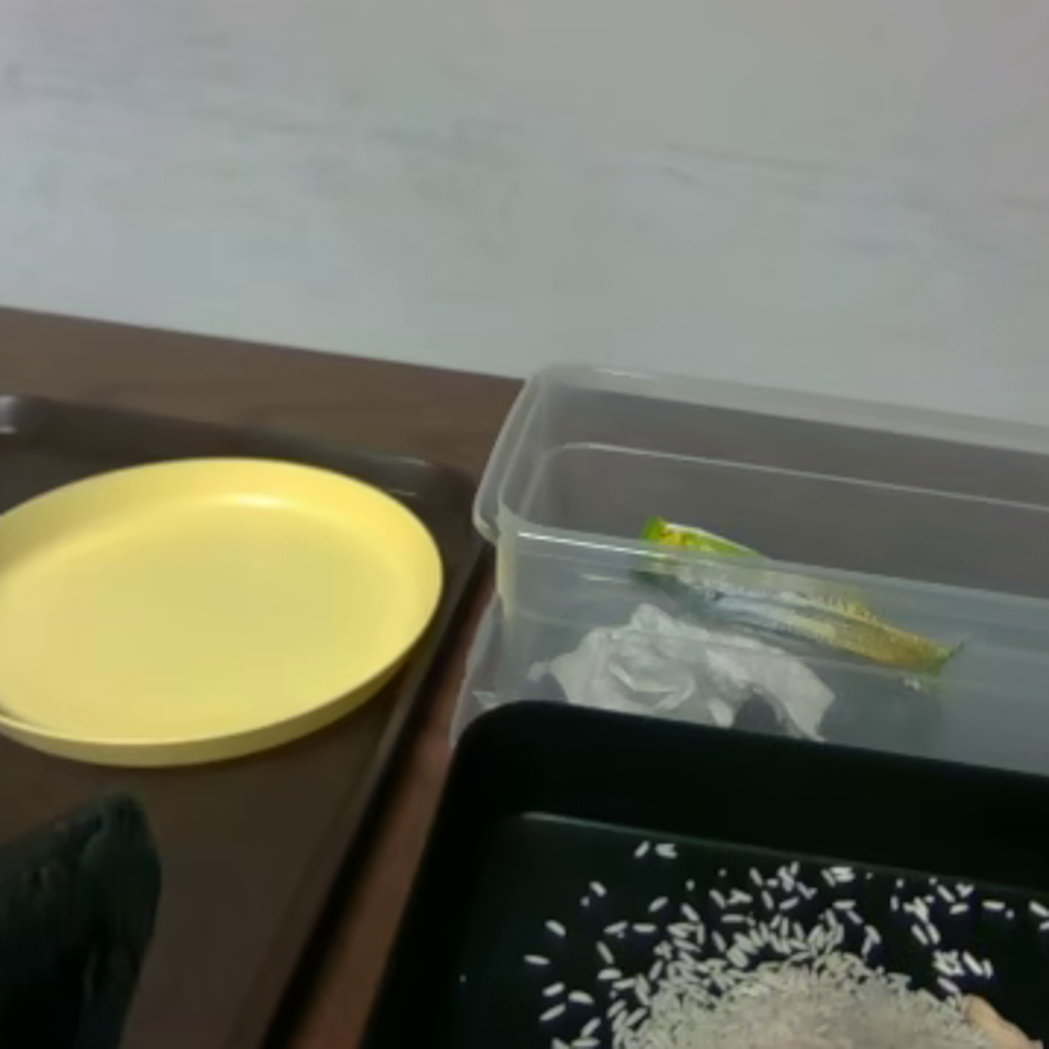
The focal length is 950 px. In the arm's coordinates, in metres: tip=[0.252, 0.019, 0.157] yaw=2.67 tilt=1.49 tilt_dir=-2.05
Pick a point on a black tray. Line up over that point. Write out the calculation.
Black tray: pixel (525, 792)
Where the gripper would land: below the picture
Offset right in the picture ≈ -0.014 m
Offset up in the picture ≈ 0.161 m
Picture right, in the arm's axes = (cos(yaw), sin(yaw)) = (cos(2.67), sin(2.67)) = (-0.891, 0.454)
Picture up, in the arm's axes = (-sin(yaw), cos(yaw)) = (-0.454, -0.891)
Move = offset right × picture right + offset up × picture up = -0.014 × (-0.891, 0.454) + 0.161 × (-0.454, -0.891) = (-0.061, -0.150) m
New position = tip + move = (0.252, 0.019) + (-0.061, -0.150) = (0.191, -0.131) m
Length of the move = √((-0.061)² + (-0.150)²) = 0.162 m
Lined up before the move (within 0.02 m)? 0.162 ≥ 0.02, so no
